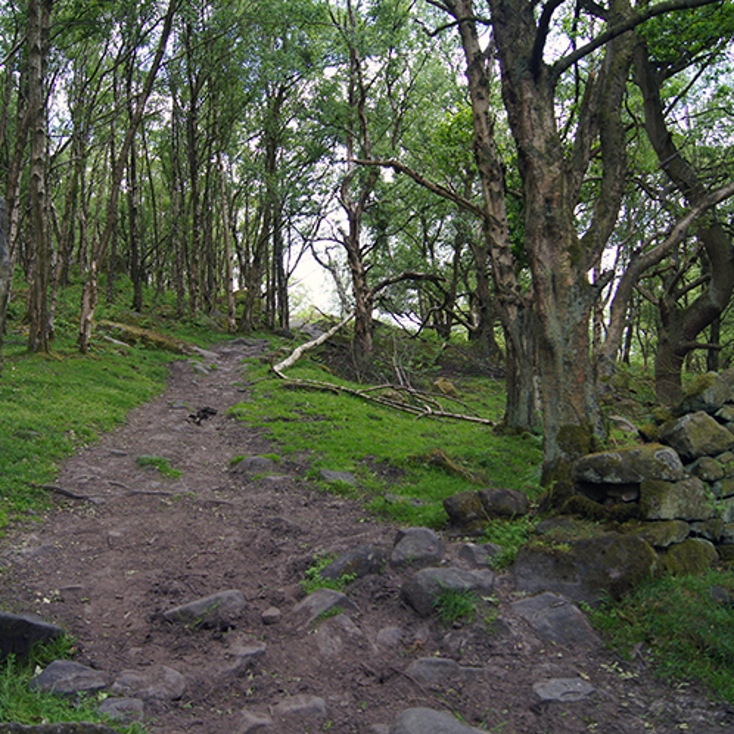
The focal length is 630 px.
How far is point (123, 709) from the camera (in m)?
4.16
